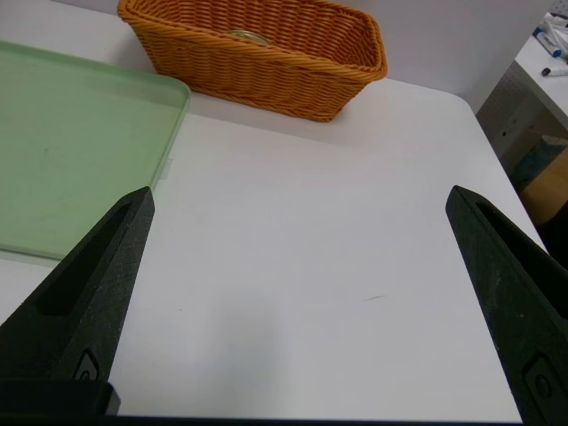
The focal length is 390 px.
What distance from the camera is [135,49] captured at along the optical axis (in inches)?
19.51

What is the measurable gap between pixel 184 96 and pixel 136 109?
59 mm

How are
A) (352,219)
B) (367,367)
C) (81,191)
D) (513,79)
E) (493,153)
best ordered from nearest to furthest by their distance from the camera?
(367,367)
(81,191)
(352,219)
(493,153)
(513,79)

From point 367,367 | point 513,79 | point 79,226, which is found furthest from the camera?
point 513,79

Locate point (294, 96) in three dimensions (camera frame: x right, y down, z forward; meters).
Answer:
(0.012, -0.134, 0.443)

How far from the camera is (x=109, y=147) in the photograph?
1.182 ft

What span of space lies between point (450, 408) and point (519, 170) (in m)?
1.72

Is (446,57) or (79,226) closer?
(79,226)

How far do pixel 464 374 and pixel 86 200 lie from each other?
0.33 m

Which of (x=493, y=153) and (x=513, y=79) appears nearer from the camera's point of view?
(x=493, y=153)

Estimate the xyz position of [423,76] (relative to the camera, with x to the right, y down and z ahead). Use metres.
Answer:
(0.215, -0.210, 0.601)

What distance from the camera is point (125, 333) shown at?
0.25 meters

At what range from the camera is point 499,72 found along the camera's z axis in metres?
0.59

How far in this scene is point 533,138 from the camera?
93.3cm

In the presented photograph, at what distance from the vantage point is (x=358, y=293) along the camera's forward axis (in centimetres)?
31.5

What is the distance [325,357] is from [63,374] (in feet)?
0.76

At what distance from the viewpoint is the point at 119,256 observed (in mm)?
90

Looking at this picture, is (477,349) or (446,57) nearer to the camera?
(477,349)

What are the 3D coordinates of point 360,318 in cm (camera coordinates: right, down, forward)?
(5.8, 8.2, 30.0)

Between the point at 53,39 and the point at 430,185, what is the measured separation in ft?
1.62

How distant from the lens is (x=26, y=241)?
27.5 centimetres

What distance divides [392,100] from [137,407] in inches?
19.61

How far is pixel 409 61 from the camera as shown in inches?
23.11
